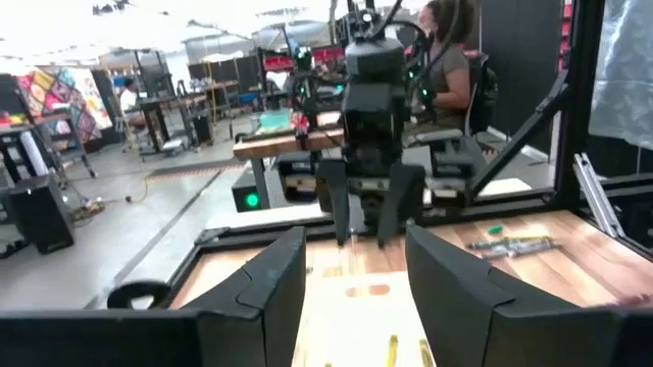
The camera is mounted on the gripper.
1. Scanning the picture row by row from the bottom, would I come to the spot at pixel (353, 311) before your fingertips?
yes
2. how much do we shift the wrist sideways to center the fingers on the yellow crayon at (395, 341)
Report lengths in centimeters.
7.0 centimeters to the right
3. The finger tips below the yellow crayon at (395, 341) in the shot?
no
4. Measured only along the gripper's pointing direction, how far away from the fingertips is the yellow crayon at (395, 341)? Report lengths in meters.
0.216 meters
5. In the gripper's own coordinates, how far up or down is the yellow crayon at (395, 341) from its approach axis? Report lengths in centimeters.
25.8 centimeters down
